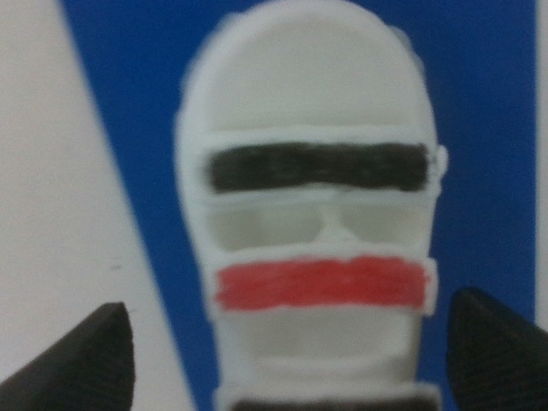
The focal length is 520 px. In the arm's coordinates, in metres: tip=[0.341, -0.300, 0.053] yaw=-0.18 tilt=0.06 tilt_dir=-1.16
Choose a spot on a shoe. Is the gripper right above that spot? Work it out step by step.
Shoe: at (313, 214)
Going straight down, the gripper lands at: (293, 274)
Error right in the picture ≈ 0.003 m
Error up in the picture ≈ 0.032 m
Picture right, in the arm's axes = (cos(yaw), sin(yaw)) = (cos(-0.18), sin(-0.18)) = (0.984, -0.179)
Picture up, in the arm's axes = (-sin(yaw), cos(yaw)) = (0.179, 0.984)
Move = error right * picture right + error up * picture up = 0.003 * (0.984, -0.179) + 0.032 * (0.179, 0.984) = (0.009, 0.031) m
Target = tip + move = (0.341, -0.300) + (0.009, 0.031) = (0.350, -0.269) m
Length of the move = sqrt(0.009^2 + 0.031^2) = 0.032 m
Lined up (within 0.02 m)? 0.032 >= 0.02, so no
